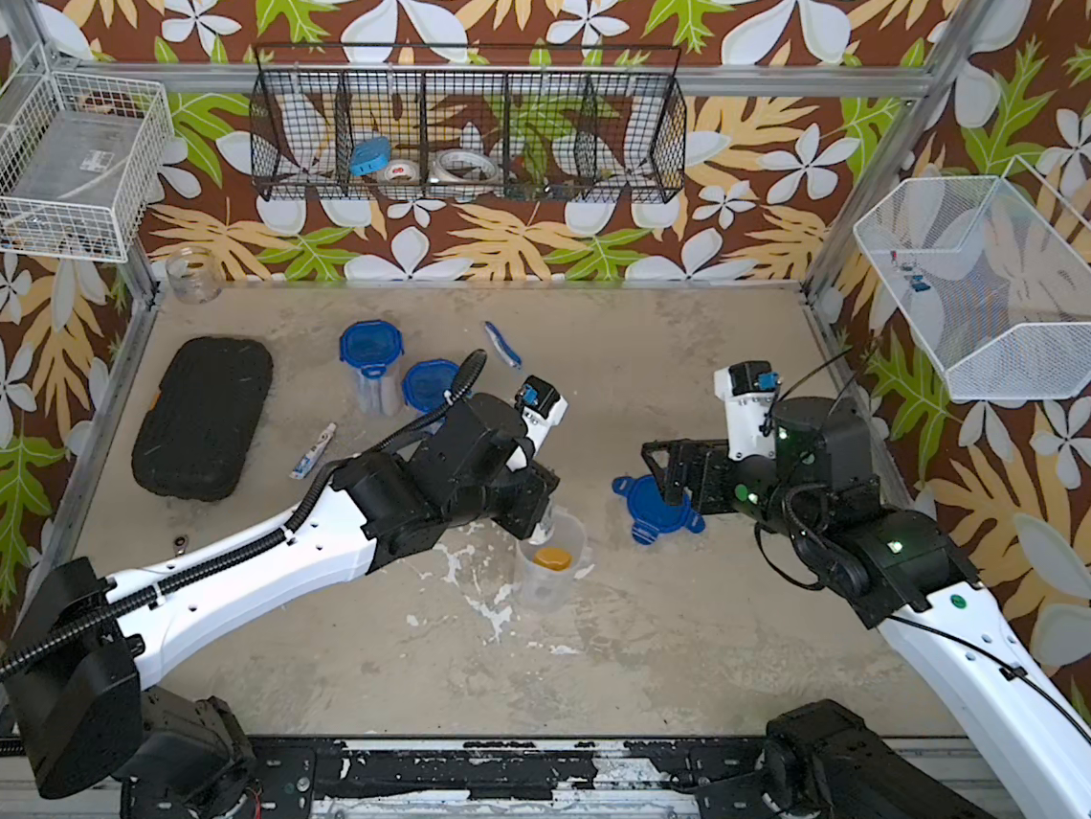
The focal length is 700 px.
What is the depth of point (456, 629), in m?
0.867
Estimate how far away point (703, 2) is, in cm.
88.9
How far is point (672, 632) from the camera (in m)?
0.864
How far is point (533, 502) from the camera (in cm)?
66.5
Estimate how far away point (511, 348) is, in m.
1.146
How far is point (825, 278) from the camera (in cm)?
123.0
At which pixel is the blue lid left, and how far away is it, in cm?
(370, 347), 97.8 cm
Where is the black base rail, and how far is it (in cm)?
(370, 779), 76.7 cm
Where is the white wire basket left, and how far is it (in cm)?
(60, 160), 87.7 cm
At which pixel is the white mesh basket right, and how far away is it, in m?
(1011, 295), 0.832 m
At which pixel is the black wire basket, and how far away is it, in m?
(362, 124), 0.995 m
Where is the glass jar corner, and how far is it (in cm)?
(195, 274), 123.7 cm
